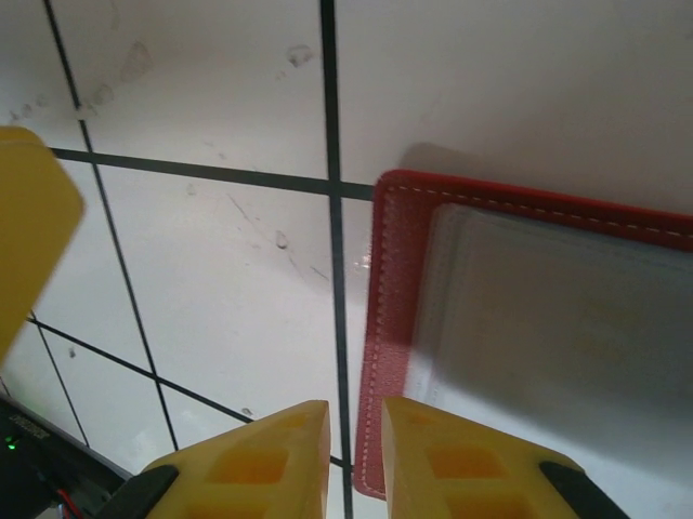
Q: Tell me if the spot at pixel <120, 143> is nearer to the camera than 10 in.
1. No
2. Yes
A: 2.
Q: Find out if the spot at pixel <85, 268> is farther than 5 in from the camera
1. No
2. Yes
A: 2.
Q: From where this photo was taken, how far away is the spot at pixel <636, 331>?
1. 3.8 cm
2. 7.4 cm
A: 2.
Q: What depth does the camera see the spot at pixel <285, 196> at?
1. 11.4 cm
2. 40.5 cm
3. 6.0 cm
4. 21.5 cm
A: 1.
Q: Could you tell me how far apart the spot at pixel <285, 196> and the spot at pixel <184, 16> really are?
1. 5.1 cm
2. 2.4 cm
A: 1.
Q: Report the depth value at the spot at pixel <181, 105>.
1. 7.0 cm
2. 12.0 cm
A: 2.
